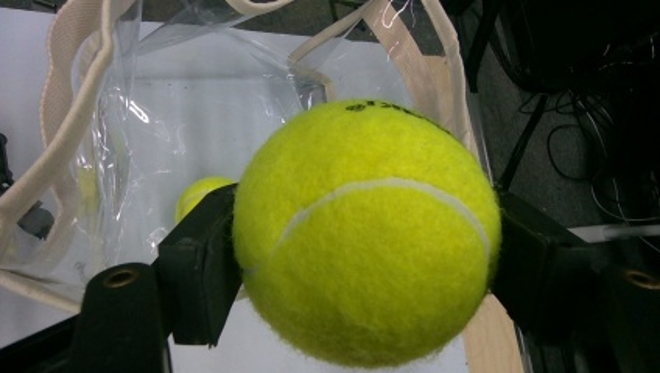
how much deeper in the frame is point (21, 89) than point (559, 266)
A rough figure will do. Spell it out.

two hundred thirty-three millimetres

how much deeper in the frame is point (312, 44) than point (284, 285)
A rough figure will do. Spell it out.

two hundred fifty-four millimetres

how much deeper in the frame is point (148, 227) than point (458, 120)
A rough figure will do. Spell it out.

one hundred three millimetres

What's the camera depth reading for the bag seen at (156, 123)? A rough figure will do. Spell it out.

three hundred thirty-one millimetres

